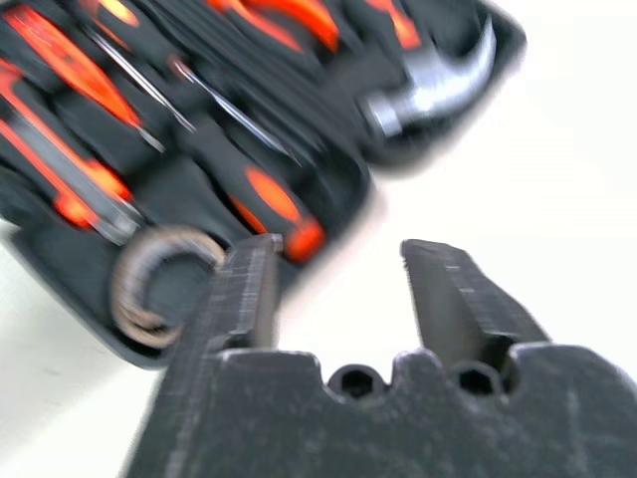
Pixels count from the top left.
Which is closest to the camera between the spot at pixel (381, 407) and the spot at pixel (85, 355)?
spot at pixel (381, 407)

Next, the distance between the spot at pixel (162, 255) and the spot at pixel (272, 227). [millimeters]
49

What's the camera's distance to the spot at pixel (199, 86), in millimeters?
209

Work out how far the spot at pixel (15, 239) is from the spot at pixel (121, 254). [millimeters]
43

How far from the camera would you say the spot at pixel (121, 254) is, in millimeters?
171

Say the depth of the spot at pixel (162, 255). [millimeters]
172

